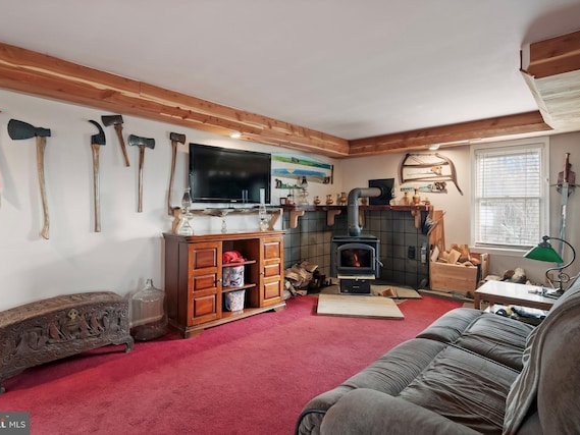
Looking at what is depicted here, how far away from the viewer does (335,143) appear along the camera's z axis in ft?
16.2

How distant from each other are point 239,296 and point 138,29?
265 centimetres

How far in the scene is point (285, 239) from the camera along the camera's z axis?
4.79m

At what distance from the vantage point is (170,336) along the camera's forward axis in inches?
121

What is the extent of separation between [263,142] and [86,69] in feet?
7.35

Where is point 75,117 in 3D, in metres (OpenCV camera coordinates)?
(-1.88, -0.88, 2.79)

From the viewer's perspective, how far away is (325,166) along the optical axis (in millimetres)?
5459

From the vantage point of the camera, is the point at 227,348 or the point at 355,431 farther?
the point at 227,348

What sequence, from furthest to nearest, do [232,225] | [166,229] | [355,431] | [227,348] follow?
[232,225]
[166,229]
[227,348]
[355,431]

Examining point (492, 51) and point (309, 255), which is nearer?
point (492, 51)

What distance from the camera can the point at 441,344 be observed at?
177cm

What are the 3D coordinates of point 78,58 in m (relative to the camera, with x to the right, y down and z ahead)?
(-1.54, -1.16, 2.32)

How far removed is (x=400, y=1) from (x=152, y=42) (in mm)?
1540

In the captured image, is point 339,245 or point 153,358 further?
point 339,245

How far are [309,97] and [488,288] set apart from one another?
8.05 ft

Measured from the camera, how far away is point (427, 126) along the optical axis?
4297 millimetres

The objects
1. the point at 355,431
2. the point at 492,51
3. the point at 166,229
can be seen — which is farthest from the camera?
the point at 166,229

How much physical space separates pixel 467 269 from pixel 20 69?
4995 millimetres

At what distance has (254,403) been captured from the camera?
2005mm

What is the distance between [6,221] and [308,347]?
2648 millimetres

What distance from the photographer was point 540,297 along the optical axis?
2646 mm

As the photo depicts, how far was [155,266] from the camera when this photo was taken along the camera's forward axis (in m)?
3.35

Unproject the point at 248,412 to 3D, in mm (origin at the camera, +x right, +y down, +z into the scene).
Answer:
(-253, 1171, 1924)
